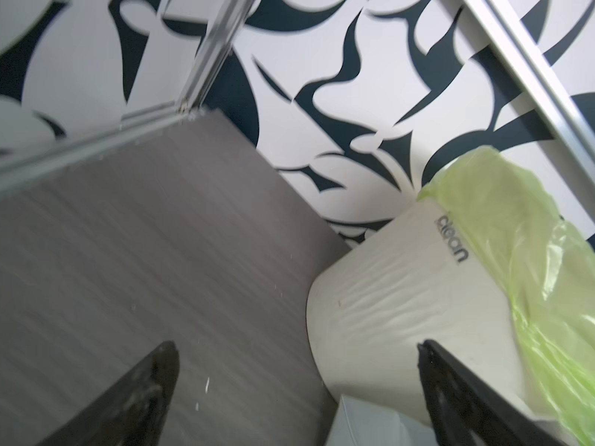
What distance separates the spot at pixel (x=227, y=121) from the camera (cm)? Just the number. 51.8
If you measured from the camera, would the spot at pixel (x=155, y=425) or the spot at pixel (x=510, y=71) be closer? spot at pixel (x=155, y=425)
Of the spot at pixel (x=424, y=359) and the spot at pixel (x=468, y=84), which one is farther from the camera? spot at pixel (x=468, y=84)
How far away from the viewer does the spot at pixel (x=440, y=116) sit (cm)? Just the number. 42.4
Checking: how far is the spot at pixel (x=212, y=78) from my camera right now (cm)? Just the number. 47.0
